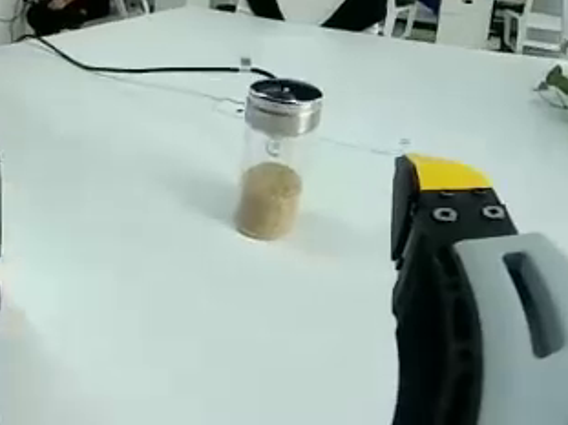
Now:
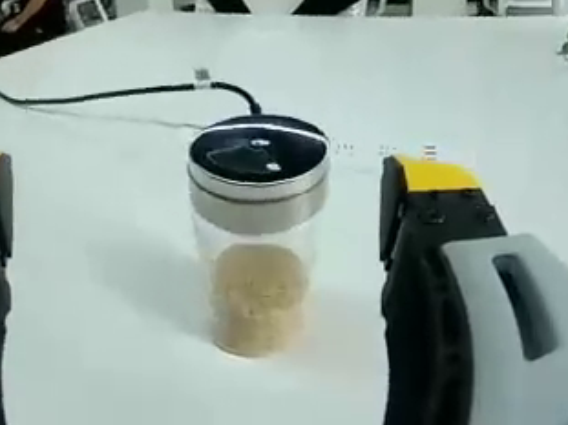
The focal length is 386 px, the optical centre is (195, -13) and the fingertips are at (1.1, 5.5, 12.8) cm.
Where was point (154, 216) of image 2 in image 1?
[195, 154]
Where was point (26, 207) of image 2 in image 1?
[93, 143]
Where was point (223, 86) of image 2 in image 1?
[260, 72]
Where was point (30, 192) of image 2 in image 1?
[97, 133]
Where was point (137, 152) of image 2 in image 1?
[187, 114]
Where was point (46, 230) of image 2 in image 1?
[110, 156]
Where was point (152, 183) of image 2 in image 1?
[196, 135]
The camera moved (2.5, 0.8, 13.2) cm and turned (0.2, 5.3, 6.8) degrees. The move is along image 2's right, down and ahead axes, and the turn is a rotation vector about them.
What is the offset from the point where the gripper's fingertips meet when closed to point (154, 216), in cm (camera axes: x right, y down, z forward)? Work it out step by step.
In image 1: (195, 154)
Lens distortion: too large to triangulate
Estimated depth ≈ 25.2 cm
Right of the camera ≈ -3.1 cm
Down from the camera ≈ 17.3 cm
Offset = (right, down, depth) − fingertips = (-3.1, 17.3, 25.2) − (1.1, 5.5, 12.8) = (-4.2, 11.8, 12.4) cm
Between the fingers? no
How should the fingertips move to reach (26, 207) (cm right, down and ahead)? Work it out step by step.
In image 1: (93, 143)
Lens distortion: too large to triangulate
Estimated depth ≈ 25.5 cm
Right of the camera ≈ -13.8 cm
Down from the camera ≈ 18.0 cm
Offset = (right, down, depth) − fingertips = (-13.8, 18.0, 25.5) − (1.1, 5.5, 12.8) = (-14.9, 12.5, 12.7) cm
Between the fingers? no
